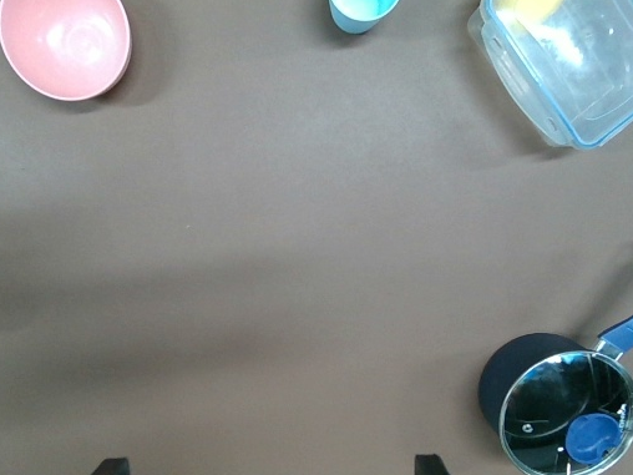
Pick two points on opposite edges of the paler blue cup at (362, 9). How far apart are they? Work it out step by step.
True size ~ 6.6 cm
Endpoints: (330, 9), (391, 9)
Size in pixels = 391 - 330 = 61 px
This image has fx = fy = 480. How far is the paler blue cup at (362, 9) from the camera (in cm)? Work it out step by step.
Distance from the camera = focal length * true size / size in pixels = 480 * 6.6 / 61 = 51.9 cm
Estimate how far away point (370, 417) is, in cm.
64.9
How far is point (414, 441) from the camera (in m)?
0.66
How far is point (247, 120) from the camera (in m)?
0.56
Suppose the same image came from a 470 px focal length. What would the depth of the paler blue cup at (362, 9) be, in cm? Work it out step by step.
Distance from the camera = focal length * true size / size in pixels = 470 * 6.6 / 61 = 50.9 cm
